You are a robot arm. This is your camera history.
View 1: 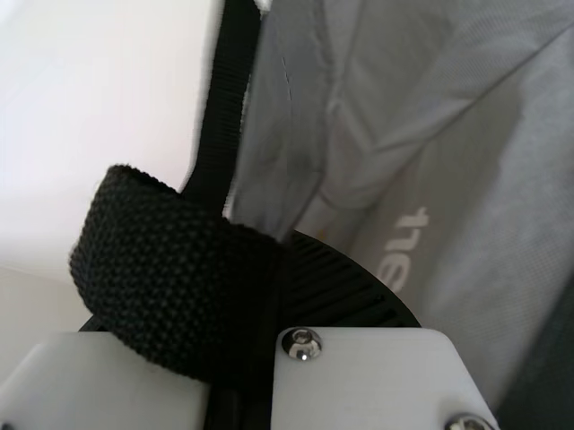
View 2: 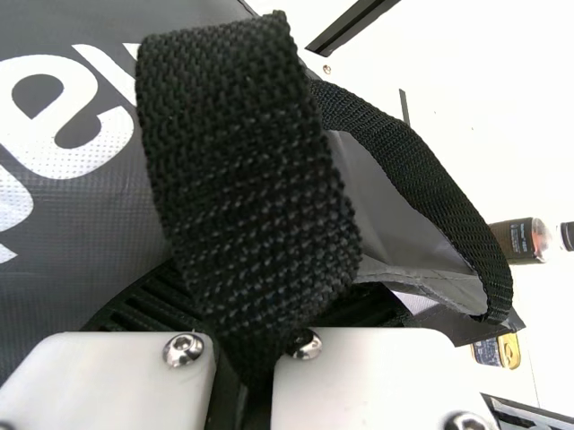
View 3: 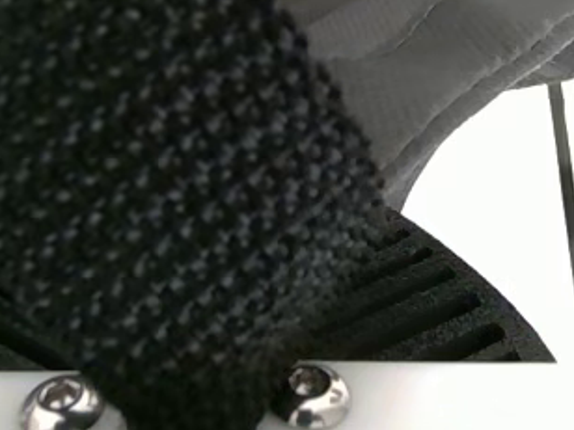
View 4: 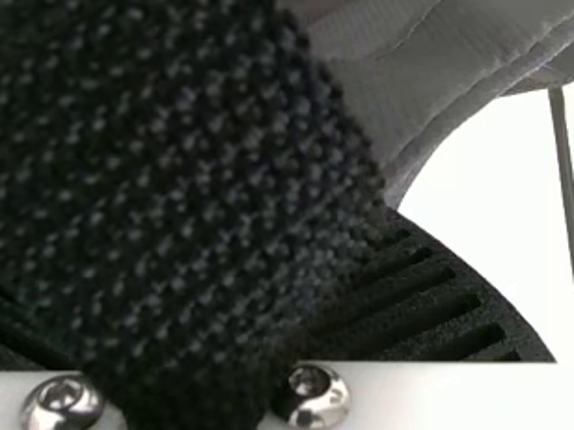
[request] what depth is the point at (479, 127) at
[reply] 46.6 cm
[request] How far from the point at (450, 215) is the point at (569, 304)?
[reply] 12.6 cm
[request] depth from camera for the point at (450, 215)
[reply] 44.2 cm
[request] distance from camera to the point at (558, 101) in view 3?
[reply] 52.1 cm
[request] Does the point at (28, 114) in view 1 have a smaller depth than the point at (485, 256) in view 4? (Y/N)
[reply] Y
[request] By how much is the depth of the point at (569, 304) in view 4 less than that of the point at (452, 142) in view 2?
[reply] 11.8 cm
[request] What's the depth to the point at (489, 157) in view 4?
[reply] 46.9 cm
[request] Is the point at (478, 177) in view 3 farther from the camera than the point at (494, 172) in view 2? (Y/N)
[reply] N
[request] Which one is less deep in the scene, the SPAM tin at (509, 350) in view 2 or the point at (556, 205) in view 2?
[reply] The SPAM tin at (509, 350) in view 2
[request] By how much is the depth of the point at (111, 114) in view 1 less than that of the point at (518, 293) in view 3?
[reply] 9.9 cm
